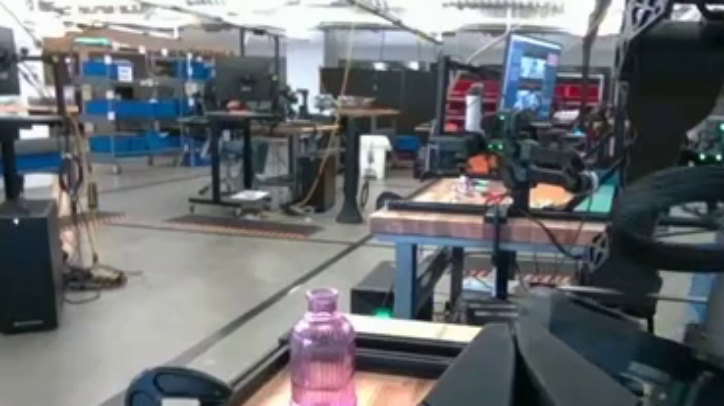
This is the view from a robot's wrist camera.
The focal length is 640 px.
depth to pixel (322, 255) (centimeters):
485.2
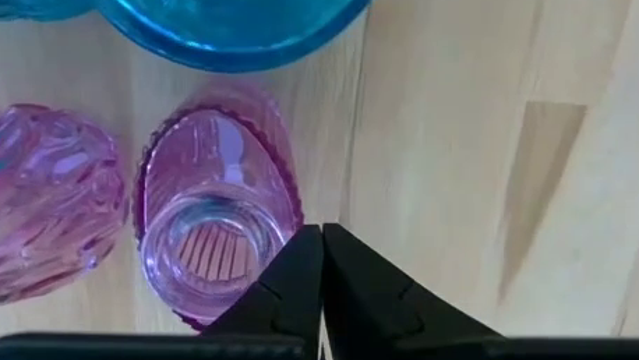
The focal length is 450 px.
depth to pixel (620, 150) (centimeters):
24.2
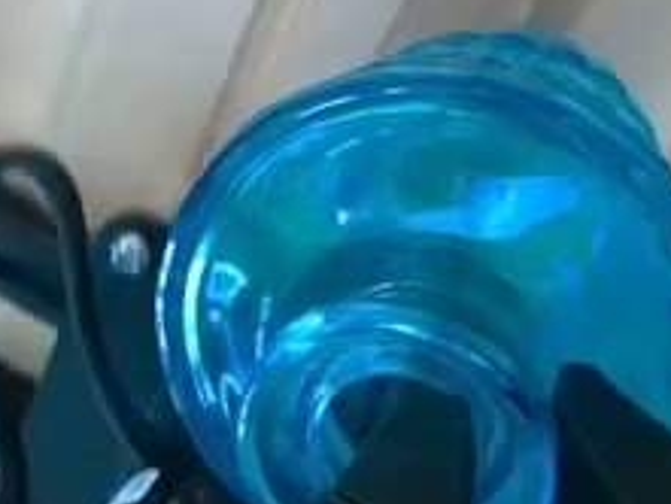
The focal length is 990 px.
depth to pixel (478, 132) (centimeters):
10.9
